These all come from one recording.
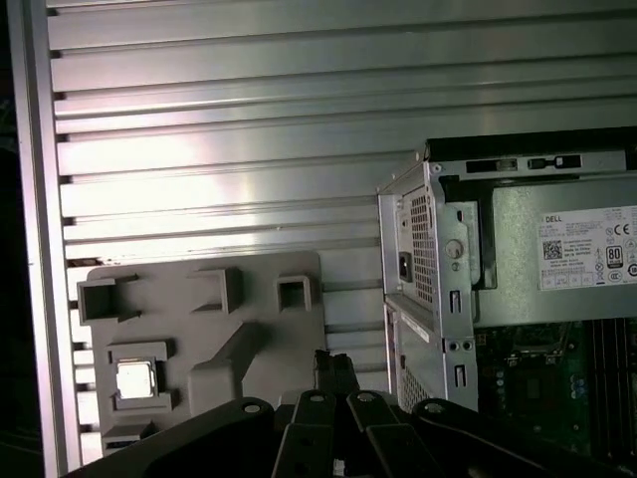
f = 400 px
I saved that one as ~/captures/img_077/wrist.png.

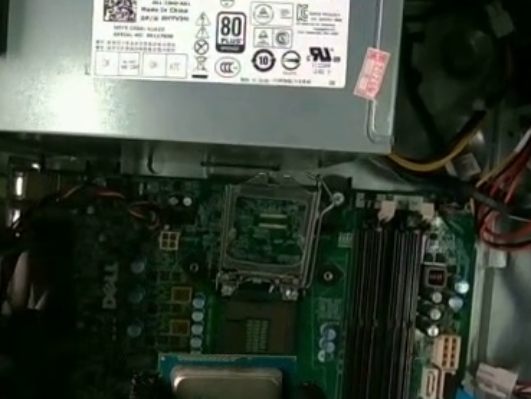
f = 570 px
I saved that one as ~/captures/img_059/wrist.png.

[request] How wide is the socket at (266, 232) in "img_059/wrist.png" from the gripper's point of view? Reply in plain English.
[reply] The span of the socket at (266, 232) in "img_059/wrist.png" from edge to edge is 2.0 inches.
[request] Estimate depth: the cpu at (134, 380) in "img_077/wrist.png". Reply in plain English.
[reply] The cpu at (134, 380) in "img_077/wrist.png" lies at roughly 13.9 inches from the camera.
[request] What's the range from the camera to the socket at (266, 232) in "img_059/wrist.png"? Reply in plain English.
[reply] Measured from the camera, the socket at (266, 232) in "img_059/wrist.png" is 12.5 inches away.
